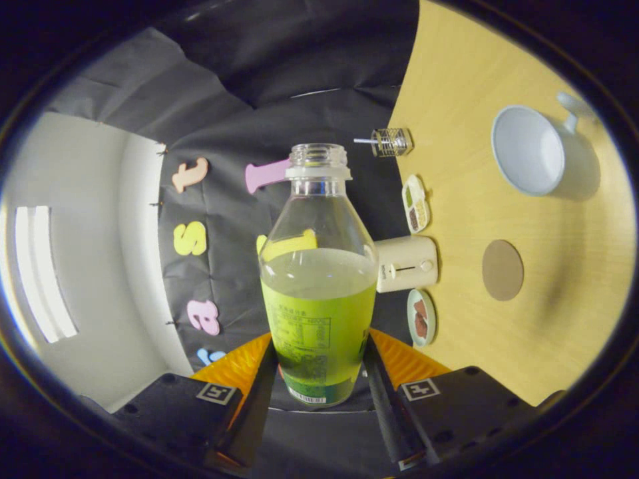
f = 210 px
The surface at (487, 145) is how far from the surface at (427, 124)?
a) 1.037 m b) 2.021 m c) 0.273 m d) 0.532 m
c)
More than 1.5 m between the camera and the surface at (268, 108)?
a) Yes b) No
b)
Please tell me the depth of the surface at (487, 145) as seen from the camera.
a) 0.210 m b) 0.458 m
a)
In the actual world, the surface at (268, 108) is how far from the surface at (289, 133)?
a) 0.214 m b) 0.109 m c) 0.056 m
a)
